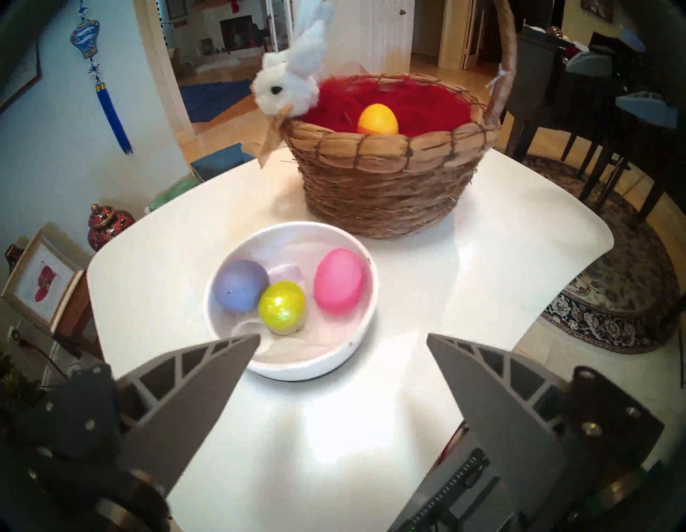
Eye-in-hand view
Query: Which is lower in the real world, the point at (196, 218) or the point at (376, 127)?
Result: point at (196, 218)
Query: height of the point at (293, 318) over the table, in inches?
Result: 1.7
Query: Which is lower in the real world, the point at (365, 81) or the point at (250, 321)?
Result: point at (250, 321)
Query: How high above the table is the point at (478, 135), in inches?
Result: 4.7
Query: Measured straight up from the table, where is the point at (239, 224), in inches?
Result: 0.0
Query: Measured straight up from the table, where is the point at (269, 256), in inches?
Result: 1.2
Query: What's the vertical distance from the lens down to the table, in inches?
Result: 8.5
